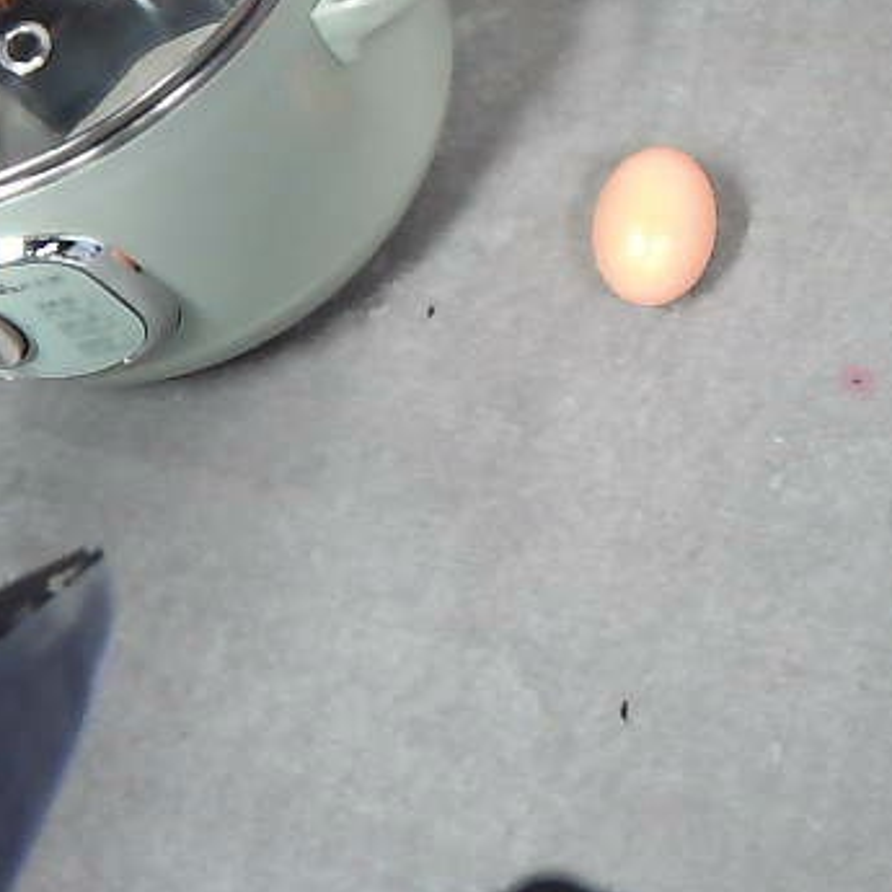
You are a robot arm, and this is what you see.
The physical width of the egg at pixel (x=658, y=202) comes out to 1.6 inches.
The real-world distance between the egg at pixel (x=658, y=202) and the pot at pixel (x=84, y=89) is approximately 9.7 inches.
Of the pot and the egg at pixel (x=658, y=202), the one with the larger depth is the pot.
